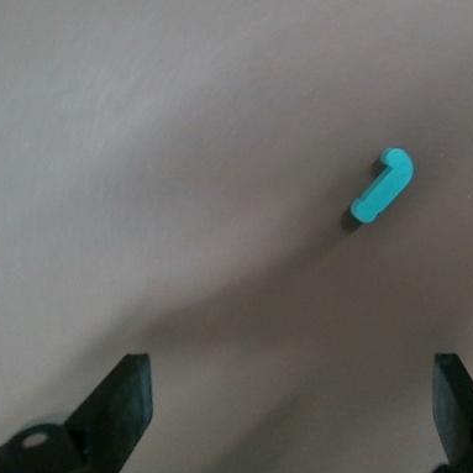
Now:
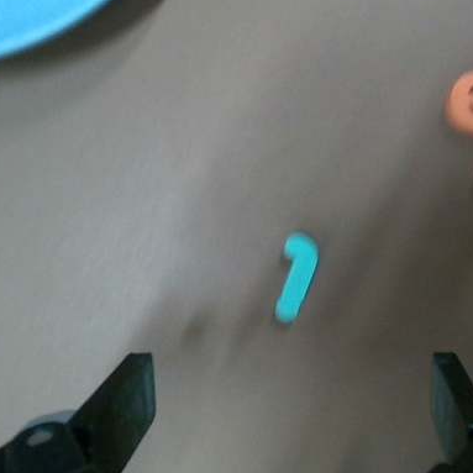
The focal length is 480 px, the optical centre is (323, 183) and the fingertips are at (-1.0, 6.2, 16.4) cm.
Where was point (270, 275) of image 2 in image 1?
[354, 177]
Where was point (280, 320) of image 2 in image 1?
[356, 217]
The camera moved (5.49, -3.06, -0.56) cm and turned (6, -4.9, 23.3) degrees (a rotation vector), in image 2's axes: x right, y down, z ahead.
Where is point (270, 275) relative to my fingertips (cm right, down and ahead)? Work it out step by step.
In image 1: (354, 177)
Lens distortion: small
With the camera's turn undone = (354, 177) rotated by (-6, 4.9, -23.3) degrees = (400, 206)
Parallax in x = 400 - 270 = 130 px
Pixels from centre = 400 - 323 = 77 px
Depth = (focal length * move right - pixels from centre * move ahead) / parallax = (480 * 5.49 - 77 * (-0.56)) / 130 = (2635.2 - (-43.12)) / 130 = 2678.32 / 130 = 20.6 cm
Right of the camera = (x - centre x) * depth / focal length = (270 - 323) * 20.6 / 480 = -2.3 cm
Down from the camera = (y - centre y) * depth / focal length = (275 - 183) * 20.6 / 480 = 3.9 cm
Offset = (right, down, depth) - fingertips = (-2.3, 3.9, 20.6) - (-1.0, 6.2, 16.4) = (-1.3, -2.3, 4.2) cm
If I closed now, would that point be between the fingertips? no
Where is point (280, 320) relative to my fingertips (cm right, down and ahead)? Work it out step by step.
In image 1: (356, 217)
Lens distortion: small
With the camera's turn undone = (356, 217) rotated by (-6, 4.9, -23.3) degrees = (418, 243)
Parallax in x = 418 - 280 = 138 px
Pixels from centre = 418 - 323 = 95 px
Depth = (focal length * move right - pixels from centre * move ahead) / parallax = (480 * 5.49 - 95 * (-0.56)) / 138 = (2635.2 - (-53.2)) / 138 = 2688.4 / 138 = 19.5 cm
Right of the camera = (x - centre x) * depth / focal length = (280 - 323) * 19.5 / 480 = -1.7 cm
Down from the camera = (y - centre y) * depth / focal length = (320 - 183) * 19.5 / 480 = 5.6 cm
Offset = (right, down, depth) - fingertips = (-1.7, 5.6, 19.5) - (-1.0, 6.2, 16.4) = (-0.7, -0.6, 3.1) cm
If I closed now, would that point be between the fingertips? no
